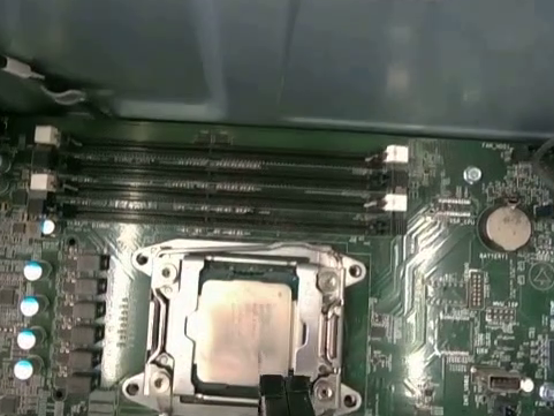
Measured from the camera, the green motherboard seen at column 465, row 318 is 201 millimeters away.
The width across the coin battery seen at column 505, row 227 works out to 22 millimeters.
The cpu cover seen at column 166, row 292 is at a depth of 198 millimeters.
